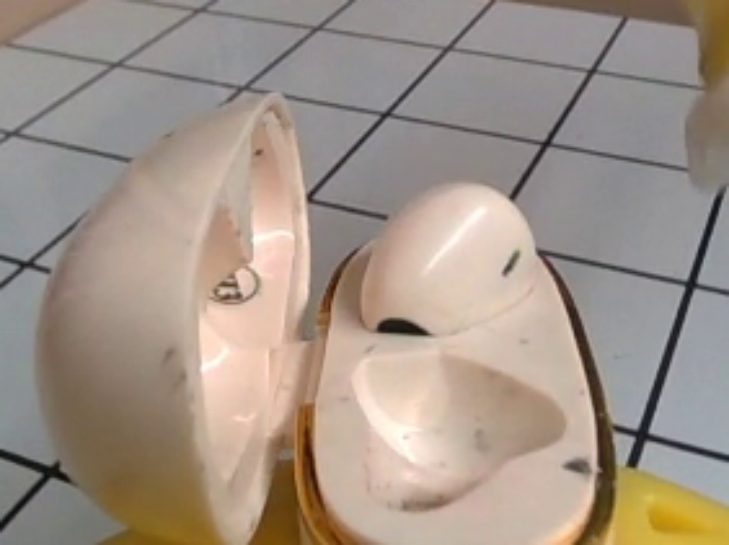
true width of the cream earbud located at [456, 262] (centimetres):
1.5
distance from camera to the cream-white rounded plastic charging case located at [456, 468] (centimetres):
7.3
